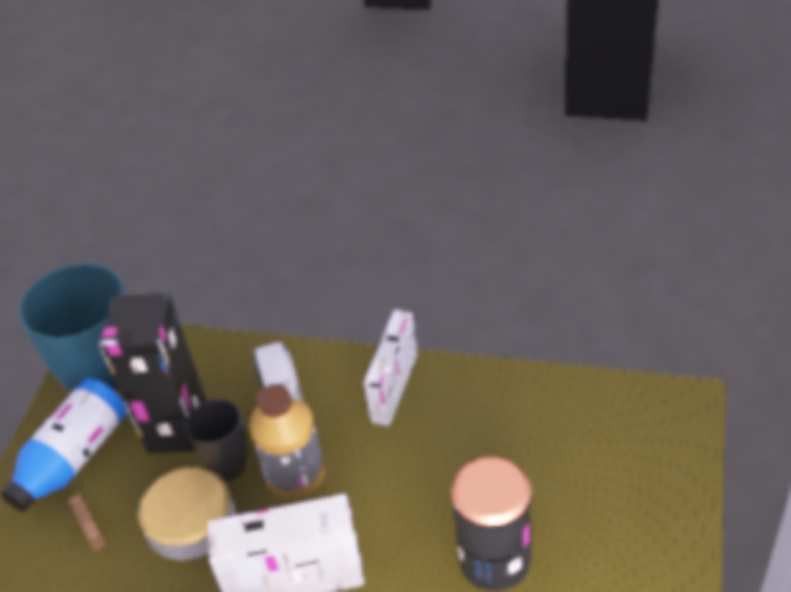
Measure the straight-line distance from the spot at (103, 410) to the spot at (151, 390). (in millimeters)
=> 93
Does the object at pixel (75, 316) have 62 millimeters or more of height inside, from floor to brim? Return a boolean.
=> true
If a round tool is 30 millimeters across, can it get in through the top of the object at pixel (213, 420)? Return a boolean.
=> true
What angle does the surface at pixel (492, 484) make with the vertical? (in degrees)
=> 90
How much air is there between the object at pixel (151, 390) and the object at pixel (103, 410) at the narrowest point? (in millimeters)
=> 22
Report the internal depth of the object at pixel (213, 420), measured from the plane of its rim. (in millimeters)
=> 69
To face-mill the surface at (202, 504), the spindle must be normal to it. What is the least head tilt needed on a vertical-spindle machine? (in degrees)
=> 0
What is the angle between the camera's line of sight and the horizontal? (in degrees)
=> 47
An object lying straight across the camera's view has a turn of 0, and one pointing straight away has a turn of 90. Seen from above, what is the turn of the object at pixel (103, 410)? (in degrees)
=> 61
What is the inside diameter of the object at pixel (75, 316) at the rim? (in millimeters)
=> 101
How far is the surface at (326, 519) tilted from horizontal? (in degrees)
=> 0
